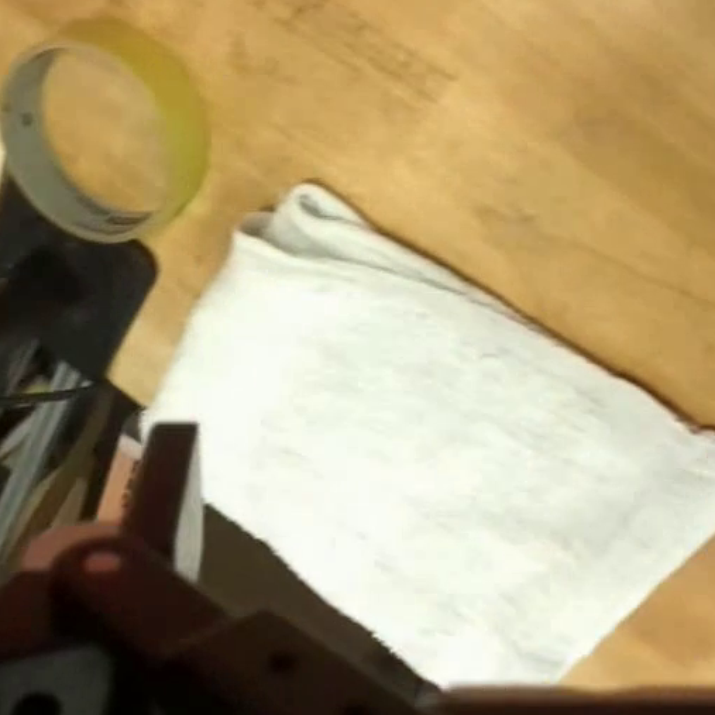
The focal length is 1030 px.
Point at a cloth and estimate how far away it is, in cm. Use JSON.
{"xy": [447, 396], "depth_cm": 39.6}
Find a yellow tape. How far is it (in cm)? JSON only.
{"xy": [182, 124], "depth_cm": 38.4}
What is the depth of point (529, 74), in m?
0.332
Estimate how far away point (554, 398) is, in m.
0.377
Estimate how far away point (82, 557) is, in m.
0.115
